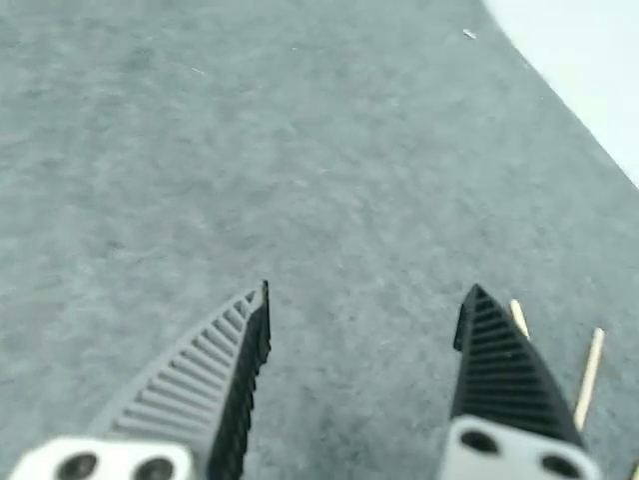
Q: Check which of the surface at (258, 129) and the surface at (31, 336) is farther from the camera. Format: JSON
A: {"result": "surface at (258, 129)"}
Q: distance from camera to the surface at (26, 382)? (in centimetres) Format: JSON
A: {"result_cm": 20.2}
Q: Camera distance of the surface at (68, 56)? (in centimetres) Format: JSON
A: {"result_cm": 29.6}
Q: Can you tell me whether the surface at (264, 339) or the surface at (81, 98) is closer to the camera? Format: JSON
A: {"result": "surface at (264, 339)"}
Q: Estimate how far from the lens the surface at (172, 124) is. (in centimetres) Format: JSON
A: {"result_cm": 29.3}
